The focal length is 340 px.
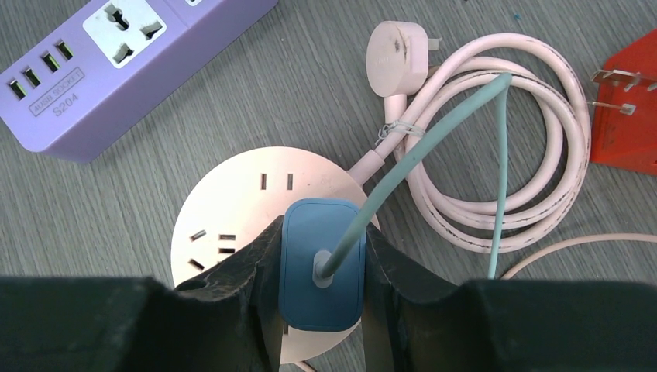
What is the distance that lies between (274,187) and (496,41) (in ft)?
0.450

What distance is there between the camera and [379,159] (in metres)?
0.170

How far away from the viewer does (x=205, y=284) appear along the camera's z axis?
7.4 centimetres

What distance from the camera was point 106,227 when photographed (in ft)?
0.629

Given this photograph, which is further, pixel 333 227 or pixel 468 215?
pixel 468 215

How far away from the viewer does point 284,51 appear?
197 mm

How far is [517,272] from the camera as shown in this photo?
17.6cm

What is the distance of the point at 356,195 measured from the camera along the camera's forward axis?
157mm

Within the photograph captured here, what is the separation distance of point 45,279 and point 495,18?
8.98 inches

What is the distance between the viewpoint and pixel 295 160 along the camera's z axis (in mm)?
160

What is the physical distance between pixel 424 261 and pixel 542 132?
0.097 m

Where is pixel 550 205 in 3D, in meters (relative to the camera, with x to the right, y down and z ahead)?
(0.112, 0.009, 0.168)

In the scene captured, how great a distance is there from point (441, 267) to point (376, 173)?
61 millimetres

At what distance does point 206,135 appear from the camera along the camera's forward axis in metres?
0.194

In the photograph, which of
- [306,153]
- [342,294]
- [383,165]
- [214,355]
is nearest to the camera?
[214,355]

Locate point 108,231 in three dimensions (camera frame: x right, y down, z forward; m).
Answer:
(-0.128, 0.026, 0.192)

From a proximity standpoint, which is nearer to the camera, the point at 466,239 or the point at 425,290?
the point at 425,290

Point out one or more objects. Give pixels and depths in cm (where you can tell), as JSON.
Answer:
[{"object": "red adapter", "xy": [624, 108], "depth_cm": 16.1}, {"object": "teal cable", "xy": [434, 132]}, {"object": "blue plug", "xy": [321, 267], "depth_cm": 10.5}, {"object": "round pink socket", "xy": [232, 194], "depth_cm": 16.0}]
